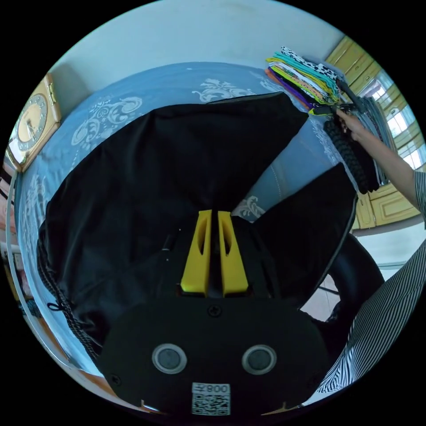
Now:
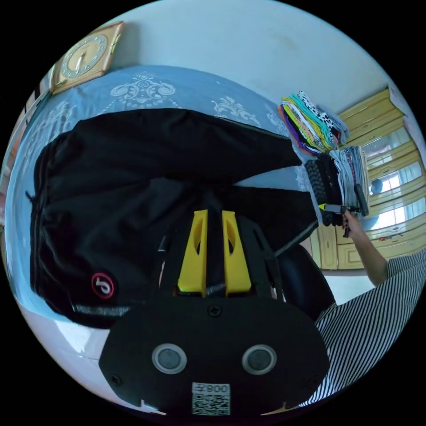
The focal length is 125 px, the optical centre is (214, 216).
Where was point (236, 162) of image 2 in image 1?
[262, 166]
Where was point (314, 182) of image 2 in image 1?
[341, 147]
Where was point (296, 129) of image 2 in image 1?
[297, 89]
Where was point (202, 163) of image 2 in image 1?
[220, 192]
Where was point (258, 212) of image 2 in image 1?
[306, 226]
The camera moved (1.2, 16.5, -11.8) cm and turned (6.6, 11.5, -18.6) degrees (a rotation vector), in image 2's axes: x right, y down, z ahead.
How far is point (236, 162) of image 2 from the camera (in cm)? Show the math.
Match in image 1: (262, 166)
Lens distortion: too large to triangulate
Estimated depth ≈ 50.7 cm
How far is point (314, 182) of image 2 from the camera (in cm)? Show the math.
Match in image 1: (341, 147)
Lens distortion: too large to triangulate
Estimated depth ≈ 83.0 cm
